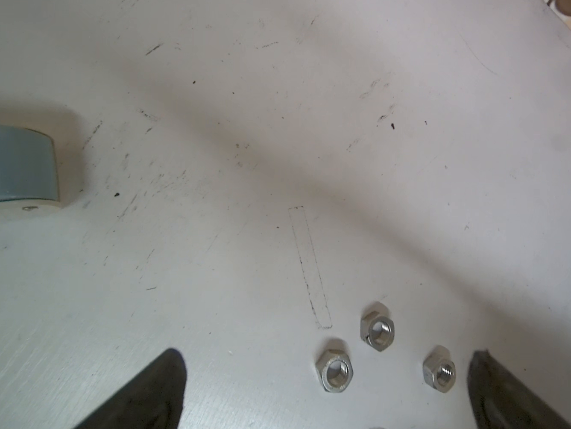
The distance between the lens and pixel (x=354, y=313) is 23 cm.
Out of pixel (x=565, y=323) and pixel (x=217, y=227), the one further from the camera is pixel (x=565, y=323).
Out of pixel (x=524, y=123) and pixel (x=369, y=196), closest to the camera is pixel (x=369, y=196).
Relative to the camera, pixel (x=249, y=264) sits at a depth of 21 cm.
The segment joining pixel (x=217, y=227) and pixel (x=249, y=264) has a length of 3 cm.
